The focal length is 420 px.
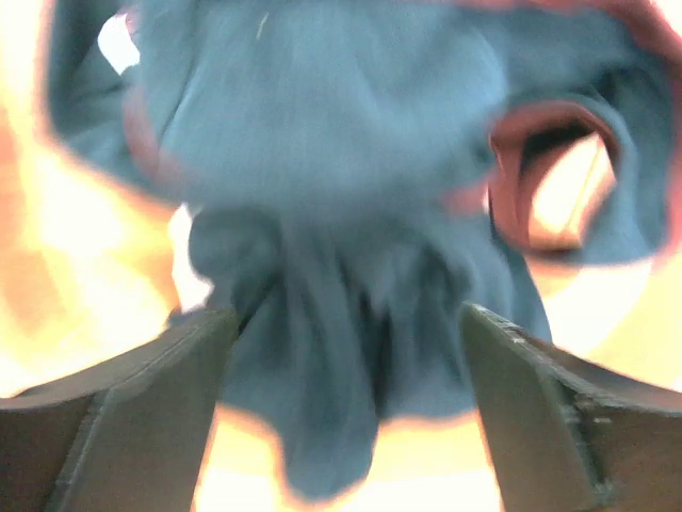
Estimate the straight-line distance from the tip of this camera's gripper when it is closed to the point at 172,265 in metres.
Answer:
0.163

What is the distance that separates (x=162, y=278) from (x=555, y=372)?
24.2 centimetres

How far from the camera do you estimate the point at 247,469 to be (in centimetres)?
27.2

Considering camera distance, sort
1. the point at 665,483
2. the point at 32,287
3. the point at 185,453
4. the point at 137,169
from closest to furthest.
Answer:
the point at 665,483
the point at 185,453
the point at 137,169
the point at 32,287

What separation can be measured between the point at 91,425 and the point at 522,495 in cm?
9.3

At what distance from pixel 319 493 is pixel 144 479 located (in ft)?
0.370

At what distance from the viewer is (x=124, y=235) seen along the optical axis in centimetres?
26.4

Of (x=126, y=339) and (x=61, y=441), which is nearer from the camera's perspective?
(x=61, y=441)

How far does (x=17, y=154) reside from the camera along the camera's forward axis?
0.256 meters

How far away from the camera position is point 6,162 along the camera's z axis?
10.05 inches

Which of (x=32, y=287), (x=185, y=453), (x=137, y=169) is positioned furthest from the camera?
(x=32, y=287)

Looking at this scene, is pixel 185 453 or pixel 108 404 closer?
pixel 108 404

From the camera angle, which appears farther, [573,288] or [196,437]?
[573,288]

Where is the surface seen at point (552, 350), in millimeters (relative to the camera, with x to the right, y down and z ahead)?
(49, 21, 100)

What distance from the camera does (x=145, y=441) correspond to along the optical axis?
0.284 feet

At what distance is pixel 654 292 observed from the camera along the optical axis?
0.829ft

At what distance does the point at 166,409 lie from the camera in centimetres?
9.7

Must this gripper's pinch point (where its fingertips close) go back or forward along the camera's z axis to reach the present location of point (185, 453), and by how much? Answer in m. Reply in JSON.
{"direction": "back", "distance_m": 0.041}

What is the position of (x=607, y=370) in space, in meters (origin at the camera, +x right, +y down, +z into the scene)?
(0.054, 0.023, 0.087)

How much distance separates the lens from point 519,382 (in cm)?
9.9

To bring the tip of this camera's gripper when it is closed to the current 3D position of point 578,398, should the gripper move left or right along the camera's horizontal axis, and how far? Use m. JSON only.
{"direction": "right", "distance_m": 0.042}

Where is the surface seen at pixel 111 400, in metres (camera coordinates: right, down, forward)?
(-0.043, 0.025, 0.074)

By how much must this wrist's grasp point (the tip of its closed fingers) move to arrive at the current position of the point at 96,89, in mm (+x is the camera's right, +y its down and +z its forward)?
(-96, -85, 10)

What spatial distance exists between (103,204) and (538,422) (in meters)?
0.271

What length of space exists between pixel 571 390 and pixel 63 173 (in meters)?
0.297

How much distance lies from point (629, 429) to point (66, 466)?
84 mm

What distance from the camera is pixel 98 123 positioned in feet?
0.507
